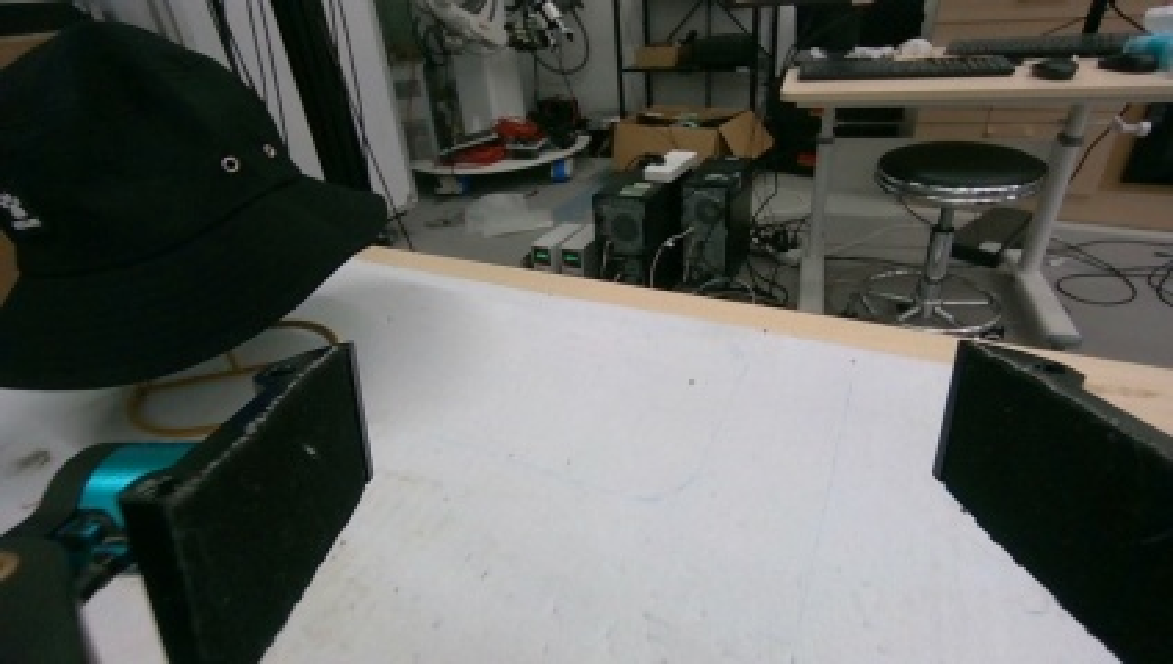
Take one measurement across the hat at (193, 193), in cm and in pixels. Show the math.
Actual span: about 19.2 cm
Edges: (193, 53), (193, 363)
Span in pixels = 363 - 53 = 310 px
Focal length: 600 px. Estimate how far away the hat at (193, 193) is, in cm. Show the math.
Distance = focal length * actual span / span in pixels = 600 * 19.2 / 310 = 37.2 cm
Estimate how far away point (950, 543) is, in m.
0.30
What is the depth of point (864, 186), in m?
2.60
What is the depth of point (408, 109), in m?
2.98
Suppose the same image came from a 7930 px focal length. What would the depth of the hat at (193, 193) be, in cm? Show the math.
Distance = focal length * actual span / span in pixels = 7930 * 19.2 / 310 = 491.1 cm
